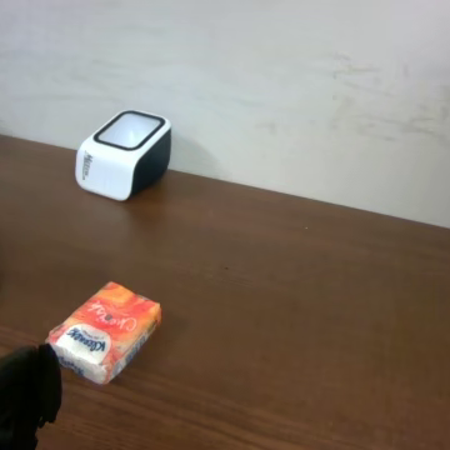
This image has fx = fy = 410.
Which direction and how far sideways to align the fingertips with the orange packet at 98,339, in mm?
left by 110 millimetres

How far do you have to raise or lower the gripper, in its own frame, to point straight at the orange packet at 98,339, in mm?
down by 126 millimetres

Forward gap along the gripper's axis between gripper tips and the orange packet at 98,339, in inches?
roughly 6.2 inches

